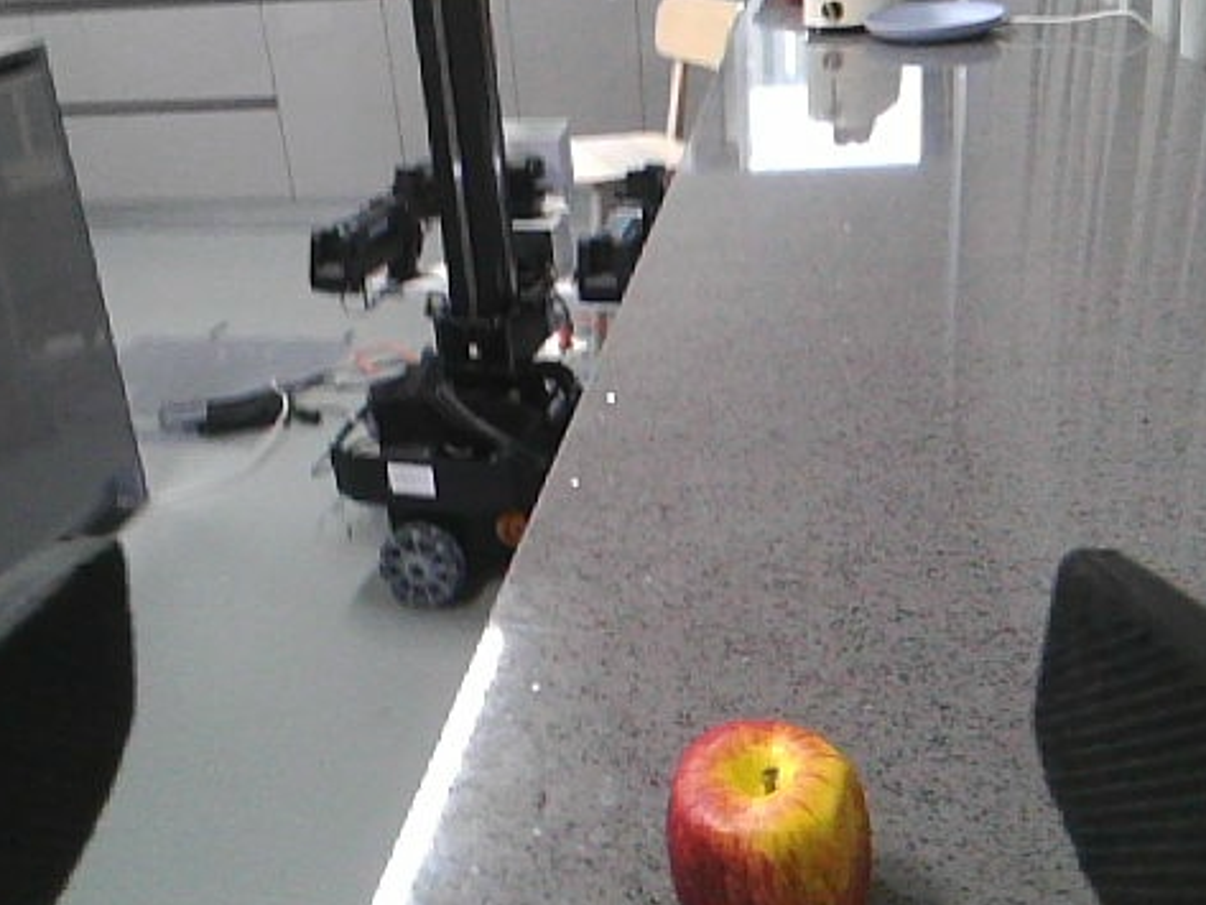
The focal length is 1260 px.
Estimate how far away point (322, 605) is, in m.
2.166
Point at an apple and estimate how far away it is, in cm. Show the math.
Pixel: (768, 832)
Edges: (669, 845), (870, 845)
Apparent span = 870 - 669 = 201 px
Actual span ≈ 6.6 cm
Distance from the camera = focal length × actual span / apparent span = 1260 × 6.6 / 201 = 41.4 cm
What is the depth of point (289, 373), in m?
3.195
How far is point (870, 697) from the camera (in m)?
0.550
